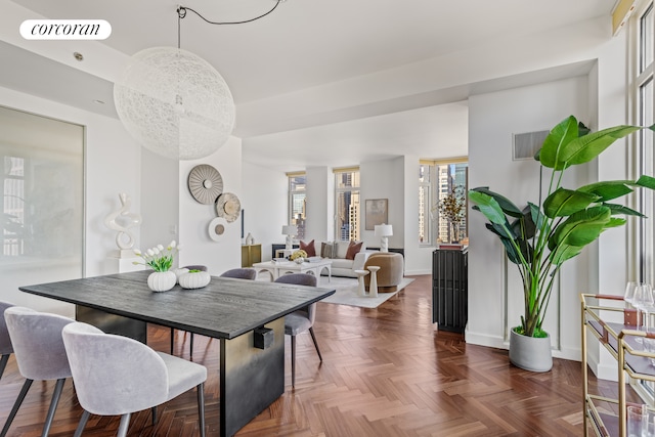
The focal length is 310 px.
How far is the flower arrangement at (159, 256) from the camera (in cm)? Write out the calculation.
Endpoints: (133, 262), (178, 251)
True size ≈ 37.4 cm
Apparent size = √((178 - 133)² + (262 - 251)²) = 46 px
Distance from the camera = focal length × true size / apparent size = 310 × 37.4 / 46 = 252.0 cm
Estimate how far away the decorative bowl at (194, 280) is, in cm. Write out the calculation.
Endpoints: (177, 280), (211, 279)
True size ≈ 26.4 cm
Apparent size = √((211 - 177)² + (280 - 279)²) = 34 px
Distance from the camera = focal length × true size / apparent size = 310 × 26.4 / 34 = 240.7 cm
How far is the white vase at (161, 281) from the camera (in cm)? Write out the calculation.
Endpoints: (146, 281), (176, 281)
True size ≈ 22.5 cm
Apparent size = 176 - 146 = 30 px
Distance from the camera = focal length × true size / apparent size = 310 × 22.5 / 30 = 232.5 cm
